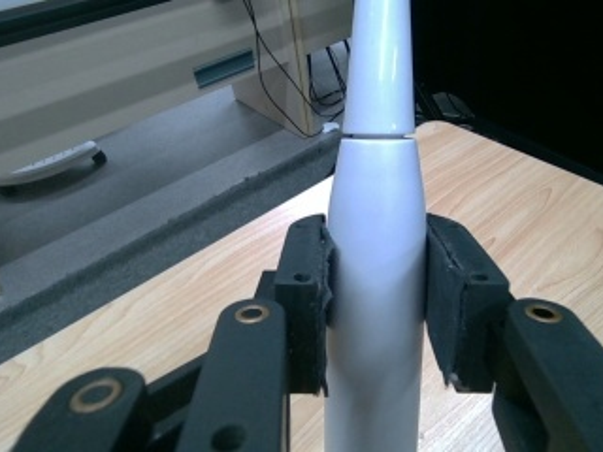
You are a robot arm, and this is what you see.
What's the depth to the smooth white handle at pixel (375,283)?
~90 millimetres.
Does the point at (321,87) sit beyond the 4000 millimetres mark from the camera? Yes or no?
No.
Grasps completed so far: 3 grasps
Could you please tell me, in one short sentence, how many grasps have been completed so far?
So far, 3 grasps have been completed.
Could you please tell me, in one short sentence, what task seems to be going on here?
A gripper seems to be grasping or holding a smooth white object.
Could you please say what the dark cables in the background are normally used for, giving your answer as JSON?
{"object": "cables", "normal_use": "carrying power or signals to devices"}
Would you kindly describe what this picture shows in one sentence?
Two dark gripper jaws hold a smooth, glossy white object upright near a light wood-grain surface, with a grey surface and some dark cables in the background.
